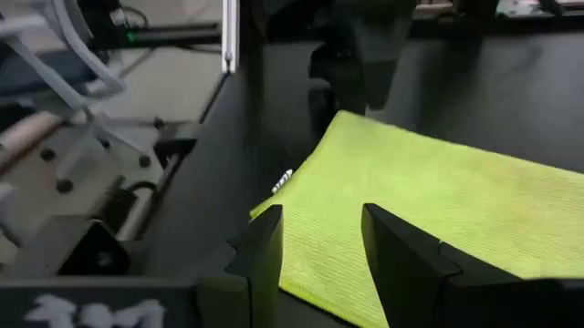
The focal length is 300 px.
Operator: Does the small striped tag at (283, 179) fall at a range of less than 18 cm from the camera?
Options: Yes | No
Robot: No
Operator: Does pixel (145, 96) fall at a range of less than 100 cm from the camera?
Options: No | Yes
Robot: No
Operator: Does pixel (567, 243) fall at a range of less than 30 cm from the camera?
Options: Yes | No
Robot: Yes
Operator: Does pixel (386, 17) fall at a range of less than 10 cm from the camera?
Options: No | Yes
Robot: No
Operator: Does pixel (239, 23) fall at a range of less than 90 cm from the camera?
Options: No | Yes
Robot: Yes
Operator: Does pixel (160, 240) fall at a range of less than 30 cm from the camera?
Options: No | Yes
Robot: Yes
